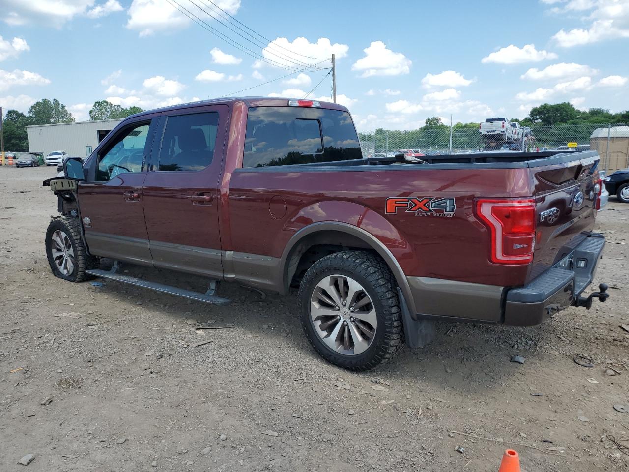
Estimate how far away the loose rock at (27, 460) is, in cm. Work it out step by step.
Endpoints: (19, 464), (33, 454)
True size: about 8.8 cm
Size in the image = sqrt((33 - 19)^2 + (464 - 454)^2) = 17 px
Focal length: about 490 px
Depth = focal length * true size / size in the image = 490 * 8.8 / 17 = 253.6 cm
